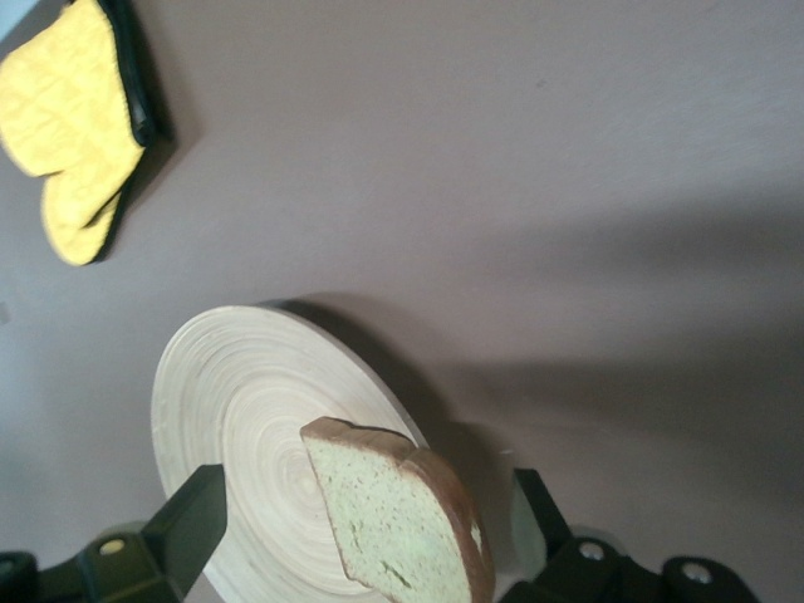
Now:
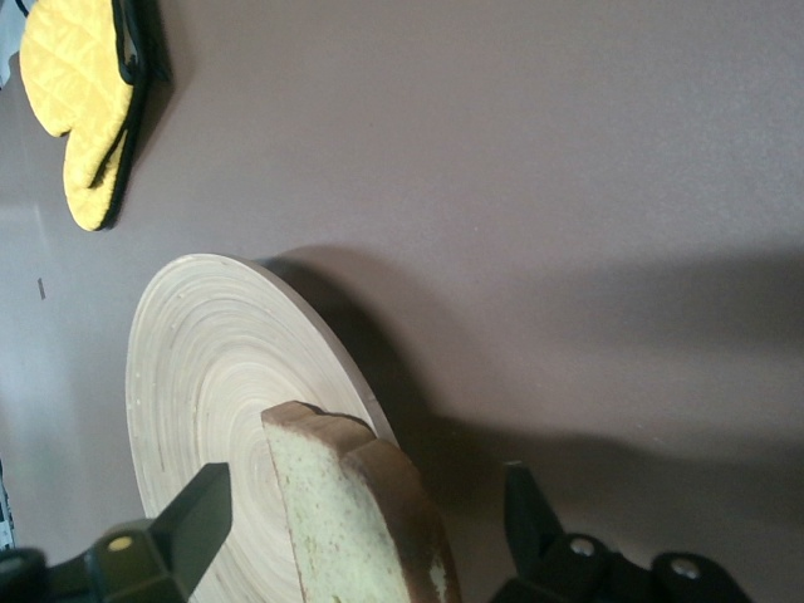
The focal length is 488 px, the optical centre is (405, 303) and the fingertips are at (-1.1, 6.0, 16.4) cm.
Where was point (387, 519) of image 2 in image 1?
[441, 502]
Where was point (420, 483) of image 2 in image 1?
[456, 475]
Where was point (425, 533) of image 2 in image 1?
[465, 508]
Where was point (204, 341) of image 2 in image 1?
[231, 371]
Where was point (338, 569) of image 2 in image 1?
[389, 541]
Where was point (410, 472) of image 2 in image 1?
[449, 469]
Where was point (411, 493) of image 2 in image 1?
[453, 483]
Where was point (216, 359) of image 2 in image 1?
[243, 385]
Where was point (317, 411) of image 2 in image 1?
[350, 425]
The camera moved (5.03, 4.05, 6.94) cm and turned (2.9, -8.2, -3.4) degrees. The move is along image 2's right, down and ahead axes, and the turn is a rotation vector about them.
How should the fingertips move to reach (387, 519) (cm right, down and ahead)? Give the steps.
In image 1: (441, 502)
Lens distortion: small
Without the rotation = (441, 502) rotated by (-2.9, 8.2, 3.4) degrees = (501, 540)
Shift in x = 501 − 387 = 114 px
Pixels from centre = 501 − 405 = 96 px
Depth = (focal length × move right − pixels from centre × move ahead) ÷ shift = (488 × 5.03 − 96 × 6.94) ÷ 114 = (2454.64 − 666.24) ÷ 114 = 1788.4 ÷ 114 = 15.7 cm
Right of the camera = (x − centre x) × depth ÷ focal length = (387 − 405) × 15.7 ÷ 488 = -0.6 cm
Down from the camera = (y − centre y) × depth ÷ focal length = (519 − 303) × 15.7 ÷ 488 = 6.9 cm
Offset = (right, down, depth) − fingertips = (-0.6, 6.9, 15.7) − (-1.1, 6.0, 16.4) = (0.5, 0.9, -0.7) cm
Would closing now pinch that exact spot? yes
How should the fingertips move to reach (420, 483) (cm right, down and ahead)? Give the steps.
In image 1: (456, 475)
Lens distortion: small
Without the rotation = (456, 475) rotated by (-2.9, 8.2, 3.4) degrees = (518, 513)
Shift in x = 518 − 420 = 98 px
Pixels from centre = 518 − 405 = 113 px
Depth = (focal length × move right − pixels from centre × move ahead) ÷ shift = (488 × 5.03 − 113 × 6.94) ÷ 98 = (2454.64 − 784.22) ÷ 98 = 1670.42 ÷ 98 = 17.0 cm
Right of the camera = (x − centre x) × depth ÷ focal length = (420 − 405) × 17.0 ÷ 488 = 0.5 cm
Down from the camera = (y − centre y) × depth ÷ focal length = (483 − 303) × 17.0 ÷ 488 = 6.3 cm
Offset = (right, down, depth) − fingertips = (0.5, 6.3, 17.0) − (-1.1, 6.0, 16.4) = (1.6, 0.3, 0.6) cm
Would closing now pinch that exact spot? maybe
